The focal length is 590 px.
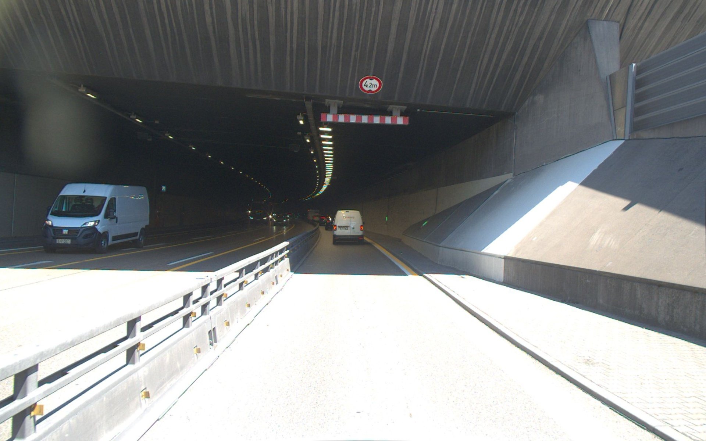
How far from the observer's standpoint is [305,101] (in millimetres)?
19664

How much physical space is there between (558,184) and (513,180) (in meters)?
3.38

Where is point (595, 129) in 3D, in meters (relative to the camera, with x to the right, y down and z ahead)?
(6.49, -2.28, 16.30)

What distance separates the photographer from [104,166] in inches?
1566

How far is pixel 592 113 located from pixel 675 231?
6871 millimetres

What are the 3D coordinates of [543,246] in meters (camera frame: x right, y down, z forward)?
(4.12, 0.63, 13.27)

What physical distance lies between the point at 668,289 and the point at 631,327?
0.83 metres

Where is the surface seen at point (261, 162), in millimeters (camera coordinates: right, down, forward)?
(-7383, -3981, 45250)

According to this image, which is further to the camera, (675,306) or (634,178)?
(634,178)

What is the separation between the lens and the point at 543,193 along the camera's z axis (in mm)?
16221

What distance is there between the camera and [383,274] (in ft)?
52.7

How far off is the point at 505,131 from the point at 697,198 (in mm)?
10922

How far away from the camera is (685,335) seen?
8.20m

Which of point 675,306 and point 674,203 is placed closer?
point 675,306

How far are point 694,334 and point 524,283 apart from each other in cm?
525

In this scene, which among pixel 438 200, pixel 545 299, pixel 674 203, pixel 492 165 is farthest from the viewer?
pixel 438 200

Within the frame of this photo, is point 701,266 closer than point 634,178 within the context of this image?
Yes

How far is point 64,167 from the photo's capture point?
3383cm

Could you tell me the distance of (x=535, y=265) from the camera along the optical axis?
13058mm

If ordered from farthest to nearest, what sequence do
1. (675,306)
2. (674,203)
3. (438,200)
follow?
(438,200) > (674,203) > (675,306)

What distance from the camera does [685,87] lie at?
506 inches

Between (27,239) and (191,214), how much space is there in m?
37.5

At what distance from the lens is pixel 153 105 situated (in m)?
22.9
